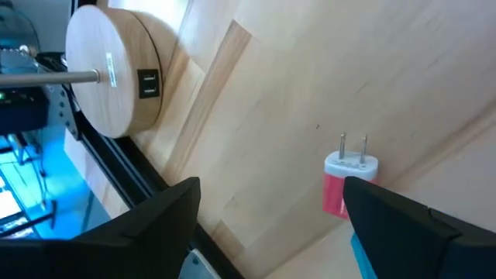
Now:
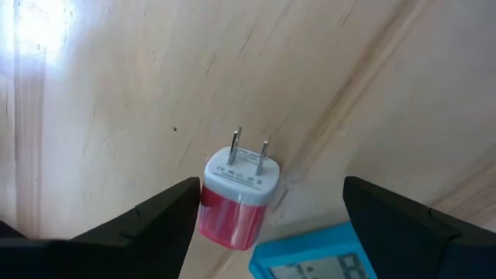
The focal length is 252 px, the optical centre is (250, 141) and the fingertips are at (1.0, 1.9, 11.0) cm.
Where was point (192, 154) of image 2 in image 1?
[324, 147]
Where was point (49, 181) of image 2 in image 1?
[202, 146]
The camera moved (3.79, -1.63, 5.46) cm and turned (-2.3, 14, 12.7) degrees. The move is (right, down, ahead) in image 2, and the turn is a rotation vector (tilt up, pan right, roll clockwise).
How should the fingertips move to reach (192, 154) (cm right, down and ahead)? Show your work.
Same point in image 1: (324, 147)
Lens distortion: small
With the camera's turn undone = (324, 147) rotated by (2.3, -14, -12.7) degrees = (259, 128)
Shift in x = 259 - 192 = 67 px
Pixels from centre = 259 - 250 = 9 px
Depth = (focal length · move right - pixels from centre · move ahead) / shift = (252 · 3.79 - 9 · 5.46) / 67 = (955.08 - 49.14) / 67 = 905.94 / 67 = 13.5 cm
Right of the camera = (x - centre x) · depth / focal length = (192 - 250) · 13.5 / 252 = -3.1 cm
Down from the camera = (y - centre y) · depth / focal length = (154 - 141) · 13.5 / 252 = 0.7 cm
From the fingertips = (right, down, depth) - fingertips = (-3.1, 0.7, 13.5) - (1.0, 1.9, 11.0) = (-4.1, -1.2, 2.5) cm
Would the fingertips close on that exact spot? no
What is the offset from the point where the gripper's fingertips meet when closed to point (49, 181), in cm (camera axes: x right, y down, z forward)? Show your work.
Same point in image 1: (202, 146)
Lens distortion: small
With the camera's turn undone = (202, 146) rotated by (2.3, -14, -12.7) degrees = (136, 154)
Shift in x = 136 - 49 = 87 px
Pixels from centre = 136 - 250 = -114 px
Depth = (focal length · move right - pixels from centre · move ahead) / shift = (252 · 3.79 - (-114) · 5.46) / 87 = (955.08 - (-622.44)) / 87 = 1577.52 / 87 = 18.1 cm
Right of the camera ≈ -14.6 cm
Down from the camera ≈ 2.9 cm
From the fingertips = (right, down, depth) - fingertips = (-14.6, 2.9, 18.1) - (1.0, 1.9, 11.0) = (-15.6, 1.0, 7.1) cm
Would the fingertips close on that exact spot? no
